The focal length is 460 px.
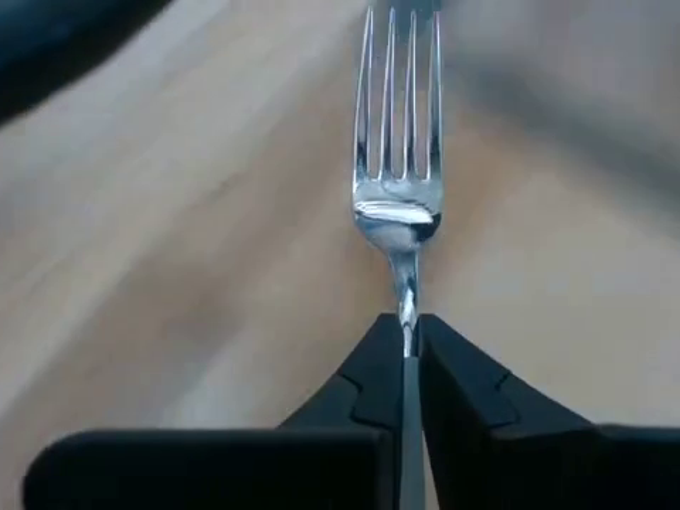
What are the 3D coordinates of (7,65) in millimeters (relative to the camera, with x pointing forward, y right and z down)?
(181, -125, -71)

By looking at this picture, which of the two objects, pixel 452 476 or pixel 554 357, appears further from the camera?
pixel 554 357

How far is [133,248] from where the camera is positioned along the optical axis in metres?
0.152

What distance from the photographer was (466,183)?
6.89 inches

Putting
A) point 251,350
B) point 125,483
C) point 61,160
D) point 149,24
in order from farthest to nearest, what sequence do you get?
1. point 149,24
2. point 61,160
3. point 251,350
4. point 125,483

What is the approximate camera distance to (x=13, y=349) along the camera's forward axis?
0.440 feet

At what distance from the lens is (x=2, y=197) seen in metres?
0.156

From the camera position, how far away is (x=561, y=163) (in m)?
0.185

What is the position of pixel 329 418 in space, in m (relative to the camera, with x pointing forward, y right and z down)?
(0.060, -0.001, 0.022)

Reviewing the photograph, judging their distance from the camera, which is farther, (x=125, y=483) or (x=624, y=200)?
(x=624, y=200)

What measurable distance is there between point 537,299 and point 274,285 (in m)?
0.090

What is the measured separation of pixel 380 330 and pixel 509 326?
0.242 feet

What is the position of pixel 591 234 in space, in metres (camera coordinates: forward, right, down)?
(0.170, 0.097, -0.008)

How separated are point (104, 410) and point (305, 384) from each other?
0.180 ft

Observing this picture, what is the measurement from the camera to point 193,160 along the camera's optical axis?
17.0 cm

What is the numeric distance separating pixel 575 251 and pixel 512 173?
1.55 inches

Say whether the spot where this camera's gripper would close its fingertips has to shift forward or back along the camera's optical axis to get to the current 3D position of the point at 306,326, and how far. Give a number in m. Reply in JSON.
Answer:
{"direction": "forward", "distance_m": 0.035}

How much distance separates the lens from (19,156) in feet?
0.539

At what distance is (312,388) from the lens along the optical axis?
5.32 inches

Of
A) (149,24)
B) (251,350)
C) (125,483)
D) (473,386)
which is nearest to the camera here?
(125,483)

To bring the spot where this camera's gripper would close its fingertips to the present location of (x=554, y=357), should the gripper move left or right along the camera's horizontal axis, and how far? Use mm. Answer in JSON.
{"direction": "right", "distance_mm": 53}

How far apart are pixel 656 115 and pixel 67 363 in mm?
254

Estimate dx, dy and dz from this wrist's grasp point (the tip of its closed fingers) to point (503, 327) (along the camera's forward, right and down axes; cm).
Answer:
(4.0, 3.7, 0.4)

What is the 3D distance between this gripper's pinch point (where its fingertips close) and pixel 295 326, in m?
0.047

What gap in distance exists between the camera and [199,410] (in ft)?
0.427

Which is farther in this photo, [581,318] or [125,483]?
[581,318]

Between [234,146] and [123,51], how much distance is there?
67mm
